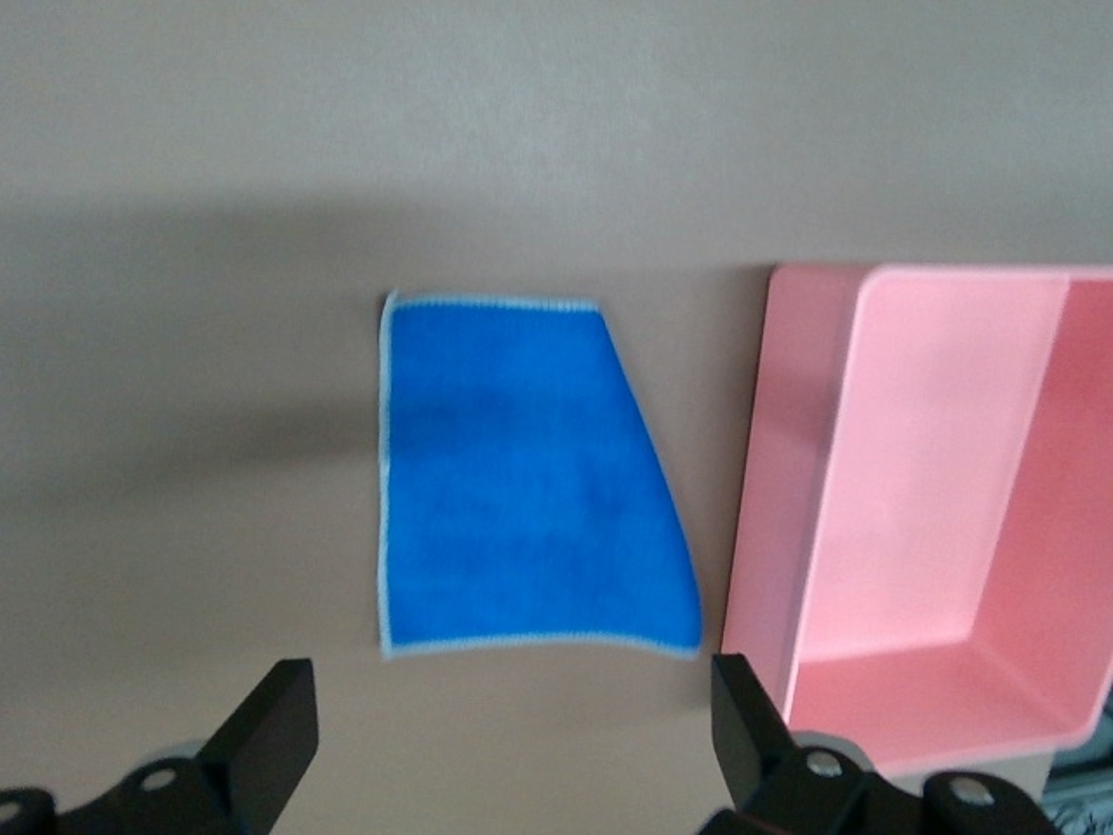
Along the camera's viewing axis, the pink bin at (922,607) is 52.2 cm out.
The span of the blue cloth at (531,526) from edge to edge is 17.6 cm.
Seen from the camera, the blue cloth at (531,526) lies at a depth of 42.9 cm.
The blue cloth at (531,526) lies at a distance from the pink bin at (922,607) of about 32.6 cm.
